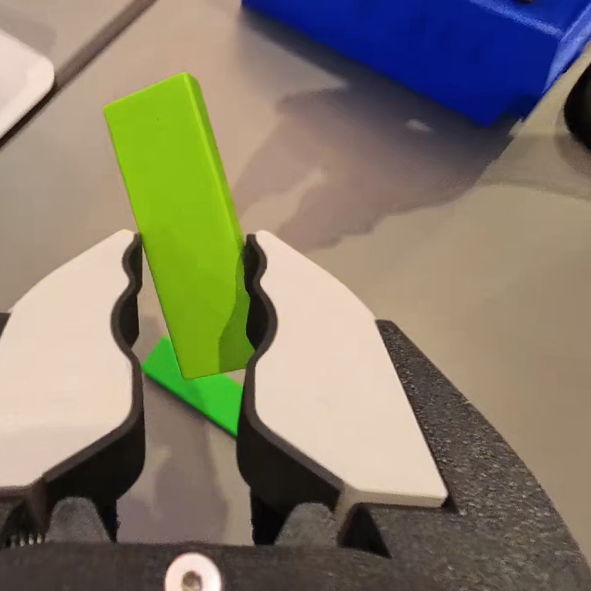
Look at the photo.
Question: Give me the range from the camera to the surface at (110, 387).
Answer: roughly 7.4 centimetres

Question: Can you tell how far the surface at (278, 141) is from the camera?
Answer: roughly 39.1 centimetres

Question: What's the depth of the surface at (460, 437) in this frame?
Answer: roughly 8.0 centimetres

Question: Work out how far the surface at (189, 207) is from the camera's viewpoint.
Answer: roughly 13.3 centimetres

